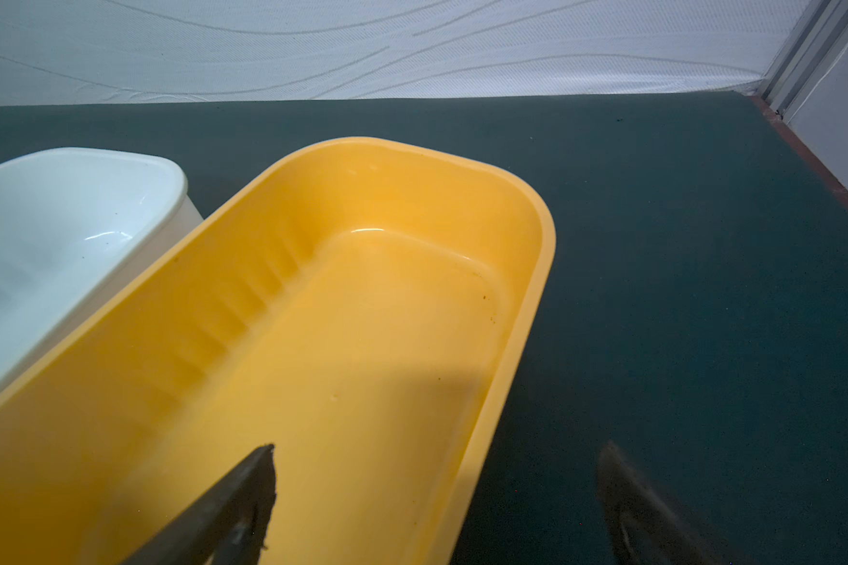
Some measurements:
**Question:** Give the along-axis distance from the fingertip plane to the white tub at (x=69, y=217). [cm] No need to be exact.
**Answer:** 18 centimetres

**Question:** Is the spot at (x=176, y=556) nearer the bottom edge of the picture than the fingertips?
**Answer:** Yes

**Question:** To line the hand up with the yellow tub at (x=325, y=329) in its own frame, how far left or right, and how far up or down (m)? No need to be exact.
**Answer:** Left by 0.06 metres, down by 0.03 metres

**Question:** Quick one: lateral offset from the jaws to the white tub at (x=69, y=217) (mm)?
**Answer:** Left by 271 millimetres

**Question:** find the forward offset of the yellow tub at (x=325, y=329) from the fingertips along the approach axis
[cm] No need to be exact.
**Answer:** 10 centimetres

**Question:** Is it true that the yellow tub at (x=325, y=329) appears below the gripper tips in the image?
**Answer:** No

